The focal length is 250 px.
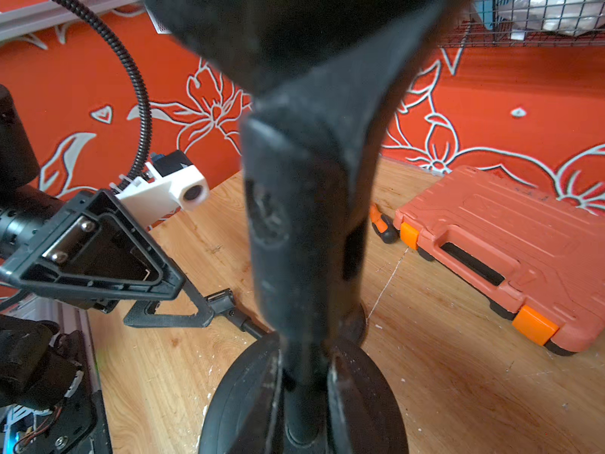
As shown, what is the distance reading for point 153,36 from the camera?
1.887 feet

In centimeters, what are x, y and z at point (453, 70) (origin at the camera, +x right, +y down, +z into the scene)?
(28.6, -27.5, 46.9)

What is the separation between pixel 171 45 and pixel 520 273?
31.56 inches

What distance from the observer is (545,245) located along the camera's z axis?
0.34 meters

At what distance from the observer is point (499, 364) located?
1.021ft

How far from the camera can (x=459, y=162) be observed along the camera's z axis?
55.5 centimetres

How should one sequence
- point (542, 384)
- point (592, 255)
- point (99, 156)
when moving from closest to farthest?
point (542, 384) < point (592, 255) < point (99, 156)

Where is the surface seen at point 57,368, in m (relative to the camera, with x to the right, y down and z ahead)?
(-0.365, 0.196, 0.388)

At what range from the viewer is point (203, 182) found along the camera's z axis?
0.666ft

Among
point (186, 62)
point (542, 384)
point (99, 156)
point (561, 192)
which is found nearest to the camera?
point (542, 384)

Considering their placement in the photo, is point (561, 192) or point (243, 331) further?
point (561, 192)

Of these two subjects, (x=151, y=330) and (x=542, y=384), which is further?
(x=151, y=330)

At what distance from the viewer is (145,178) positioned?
20.0 centimetres

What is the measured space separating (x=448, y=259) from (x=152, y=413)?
47.5cm

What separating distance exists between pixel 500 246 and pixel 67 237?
18.51 inches

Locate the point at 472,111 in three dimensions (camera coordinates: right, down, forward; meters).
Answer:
(0.329, -0.210, 0.482)

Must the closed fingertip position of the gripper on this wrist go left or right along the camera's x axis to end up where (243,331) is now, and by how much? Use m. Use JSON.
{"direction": "left", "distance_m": 0.098}

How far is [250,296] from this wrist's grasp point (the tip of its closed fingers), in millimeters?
388

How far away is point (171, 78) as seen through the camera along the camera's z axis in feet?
2.07

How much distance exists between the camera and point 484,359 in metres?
0.32

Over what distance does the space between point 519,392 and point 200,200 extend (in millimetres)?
393

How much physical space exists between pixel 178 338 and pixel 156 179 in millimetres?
334

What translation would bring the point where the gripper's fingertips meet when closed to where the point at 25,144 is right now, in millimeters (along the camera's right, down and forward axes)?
(-222, -110, 107)

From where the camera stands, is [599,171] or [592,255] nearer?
[592,255]

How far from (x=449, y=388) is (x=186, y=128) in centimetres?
76.5

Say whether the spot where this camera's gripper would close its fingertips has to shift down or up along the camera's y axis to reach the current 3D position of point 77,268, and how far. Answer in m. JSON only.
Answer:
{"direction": "up", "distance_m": 0.022}

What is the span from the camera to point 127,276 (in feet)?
0.67
